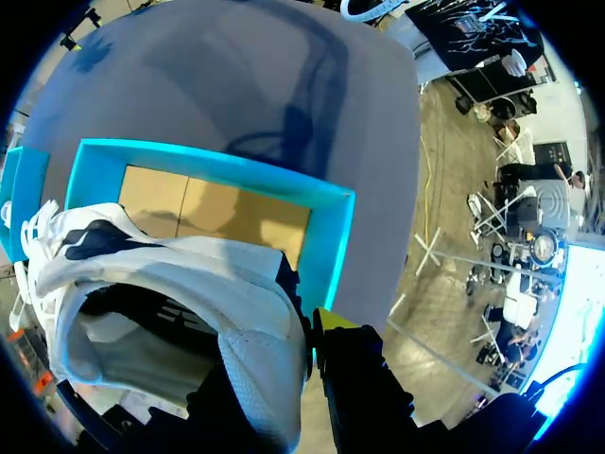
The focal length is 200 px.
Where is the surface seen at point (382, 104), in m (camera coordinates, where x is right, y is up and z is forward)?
(0.188, 0.294, 0.367)

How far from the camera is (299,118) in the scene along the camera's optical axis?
0.33 meters

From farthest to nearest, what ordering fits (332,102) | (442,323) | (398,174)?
1. (442,323)
2. (398,174)
3. (332,102)

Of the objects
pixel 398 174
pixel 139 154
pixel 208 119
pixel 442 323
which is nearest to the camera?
pixel 139 154

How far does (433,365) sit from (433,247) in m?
1.66

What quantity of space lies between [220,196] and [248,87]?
0.22 m

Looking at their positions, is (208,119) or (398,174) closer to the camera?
(208,119)

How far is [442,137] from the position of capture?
1.42m

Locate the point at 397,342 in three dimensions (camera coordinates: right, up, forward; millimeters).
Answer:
(875, -1010, 1456)

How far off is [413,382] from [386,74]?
279.3cm

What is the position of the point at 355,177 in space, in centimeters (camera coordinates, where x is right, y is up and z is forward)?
(10.4, 10.2, 35.8)

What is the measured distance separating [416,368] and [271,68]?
2.65m

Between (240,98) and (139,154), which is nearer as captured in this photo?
(139,154)

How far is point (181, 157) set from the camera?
0.18 metres

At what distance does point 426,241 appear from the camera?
1402mm

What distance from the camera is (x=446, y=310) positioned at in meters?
1.59

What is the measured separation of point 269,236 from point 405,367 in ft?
7.15

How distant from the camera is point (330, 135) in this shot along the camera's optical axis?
34.2 centimetres

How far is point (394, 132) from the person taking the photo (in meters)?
0.38

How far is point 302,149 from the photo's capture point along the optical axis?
13.05 inches

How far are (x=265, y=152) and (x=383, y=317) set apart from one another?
41.8 centimetres

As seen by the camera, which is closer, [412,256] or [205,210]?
[205,210]

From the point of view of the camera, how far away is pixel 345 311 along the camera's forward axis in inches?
14.56
